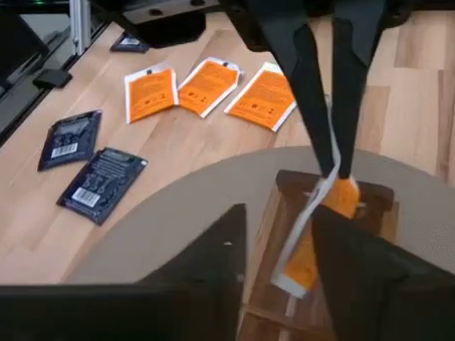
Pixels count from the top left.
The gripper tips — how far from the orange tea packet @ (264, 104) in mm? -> approximately 242 mm
